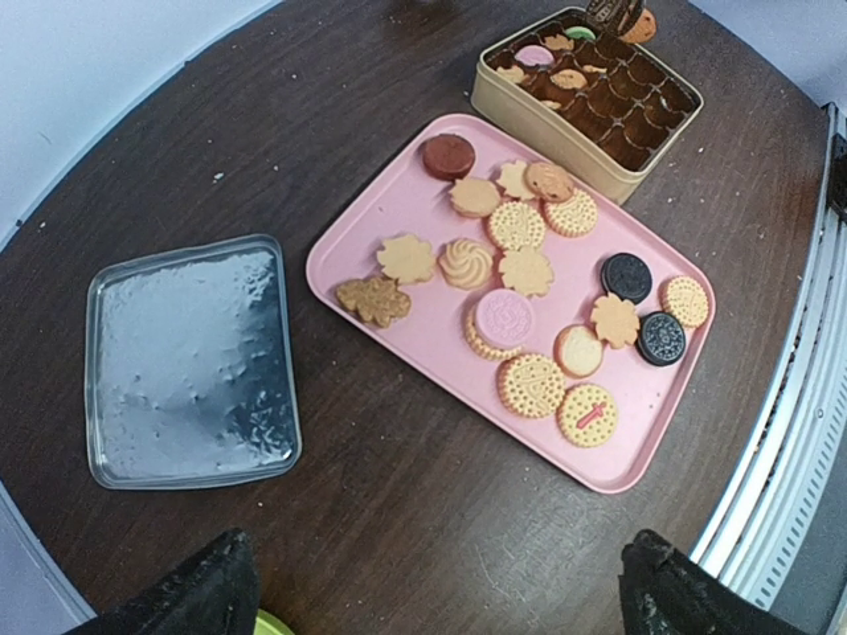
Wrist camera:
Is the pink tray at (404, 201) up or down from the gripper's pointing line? up
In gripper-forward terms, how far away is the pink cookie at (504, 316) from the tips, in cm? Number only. 22.9
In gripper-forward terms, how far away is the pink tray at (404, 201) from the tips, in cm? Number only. 30.7
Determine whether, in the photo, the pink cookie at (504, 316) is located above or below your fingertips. above
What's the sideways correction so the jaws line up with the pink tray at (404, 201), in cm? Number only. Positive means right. -3.0
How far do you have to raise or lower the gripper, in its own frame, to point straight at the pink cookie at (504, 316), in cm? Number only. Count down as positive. 3.4
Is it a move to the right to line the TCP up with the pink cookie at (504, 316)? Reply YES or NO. YES
